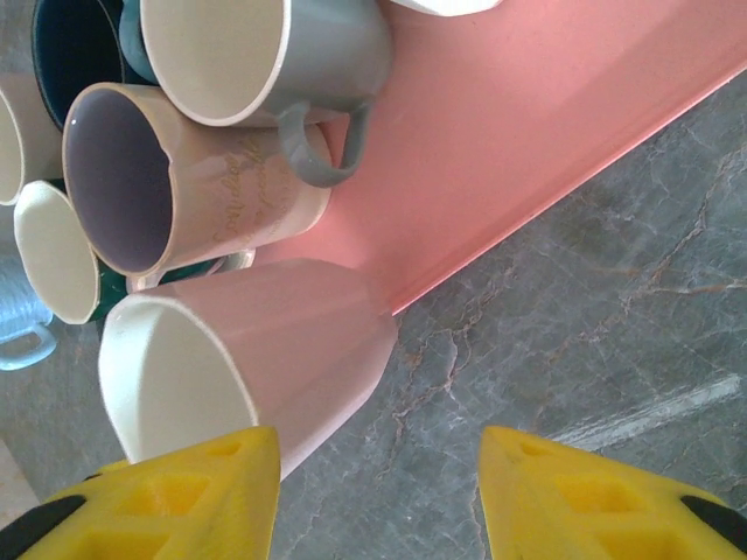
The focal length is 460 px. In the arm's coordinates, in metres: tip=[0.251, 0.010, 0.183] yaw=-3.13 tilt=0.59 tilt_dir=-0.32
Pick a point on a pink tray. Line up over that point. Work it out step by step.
Pink tray: pixel (525, 140)
Spot straight below the gripper: (556, 270)
Gap right in the image ≈ -0.019 m
Gap up in the image ≈ 0.063 m
Image right, in the arm's axes = (cos(yaw), sin(yaw)) = (cos(-3.13), sin(-3.13)) = (-1.000, -0.012)
Image up, in the arm's axes = (-sin(yaw), cos(yaw)) = (0.012, -1.000)
Move = gap right × image right + gap up × image up = -0.019 × (-1.000, -0.012) + 0.063 × (0.012, -1.000) = (0.020, -0.063) m
New position = tip + move = (0.251, 0.010) + (0.020, -0.063) = (0.271, -0.053) m
Length of the move = √(0.020² + (-0.063)²) = 0.066 m
Lined up before moving (within 0.02 m)? 0.066 ≥ 0.02, so no
